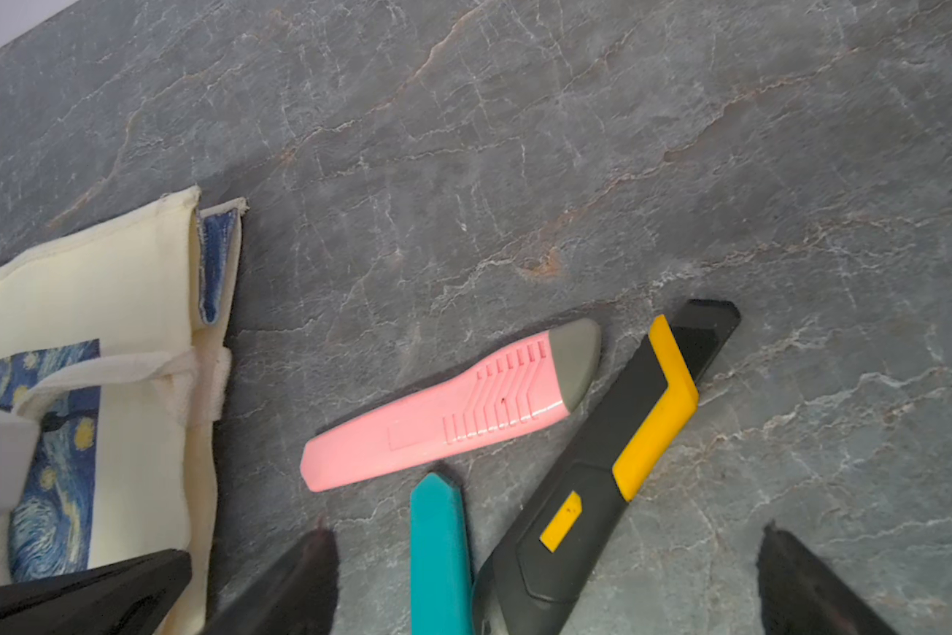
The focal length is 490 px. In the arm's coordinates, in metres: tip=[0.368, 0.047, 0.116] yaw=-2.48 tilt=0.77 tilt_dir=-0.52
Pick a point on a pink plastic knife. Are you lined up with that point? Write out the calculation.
Pink plastic knife: at (446, 413)
Going straight down, the gripper lands at: (631, 495)
Gap right in the image ≈ -0.078 m
Gap up in the image ≈ 0.027 m
Image right, in the arm's axes = (cos(yaw), sin(yaw)) = (cos(-2.48), sin(-2.48)) = (-0.789, -0.614)
Image up, in the arm's axes = (-sin(yaw), cos(yaw)) = (0.614, -0.789)
Move = gap right · image right + gap up · image up = -0.078 · (-0.789, -0.614) + 0.027 · (0.614, -0.789) = (0.078, 0.027) m
Goal = tip + move = (0.368, 0.047) + (0.078, 0.027) = (0.446, 0.074) m
Length of the move = √(0.078² + 0.027²) = 0.083 m
Lined up (within 0.02 m)? 0.083 ≥ 0.02, so no
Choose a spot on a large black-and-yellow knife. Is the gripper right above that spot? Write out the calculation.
Large black-and-yellow knife: at (591, 504)
Going straight down, the gripper lands at: (631, 495)
Gap right in the image ≈ -0.015 m
Gap up in the image ≈ -0.003 m
Image right, in the arm's axes = (cos(yaw), sin(yaw)) = (cos(-2.48), sin(-2.48)) = (-0.789, -0.614)
Image up, in the arm's axes = (-sin(yaw), cos(yaw)) = (0.614, -0.789)
Move = gap right · image right + gap up · image up = -0.015 · (-0.789, -0.614) + (-0.003) · (0.614, -0.789) = (0.010, 0.012) m
Goal = tip + move = (0.368, 0.047) + (0.010, 0.012) = (0.378, 0.059) m
Length of the move = √(0.010² + 0.012²) = 0.016 m
Lined up (within 0.02 m)? 0.016 < 0.02, so yes
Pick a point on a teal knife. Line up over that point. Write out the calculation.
Teal knife: at (440, 587)
Going straight down, the gripper lands at: (631, 495)
Gap right in the image ≈ -0.079 m
Gap up in the image ≈ -0.036 m
Image right, in the arm's axes = (cos(yaw), sin(yaw)) = (cos(-2.48), sin(-2.48)) = (-0.789, -0.614)
Image up, in the arm's axes = (-sin(yaw), cos(yaw)) = (0.614, -0.789)
Move = gap right · image right + gap up · image up = -0.079 · (-0.789, -0.614) + (-0.036) · (0.614, -0.789) = (0.040, 0.077) m
Goal = tip + move = (0.368, 0.047) + (0.040, 0.077) = (0.408, 0.124) m
Length of the move = √(0.040² + 0.077²) = 0.087 m
Lined up to begin with (within 0.02 m)? 0.087 ≥ 0.02, so no
